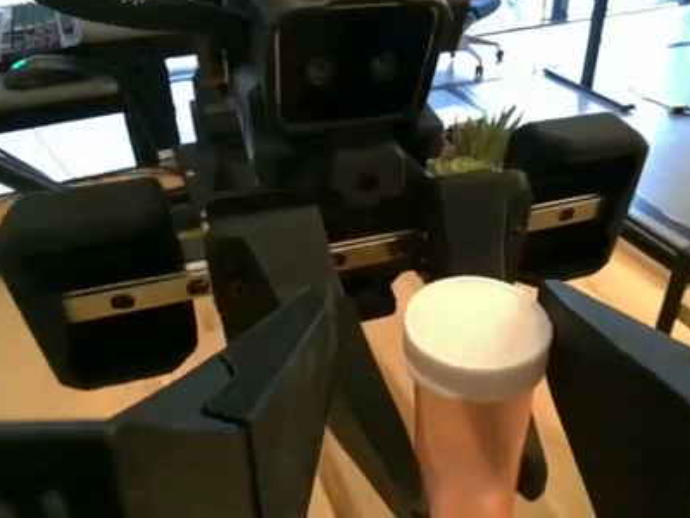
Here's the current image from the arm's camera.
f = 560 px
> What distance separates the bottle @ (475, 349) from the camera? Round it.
Approximately 10 cm
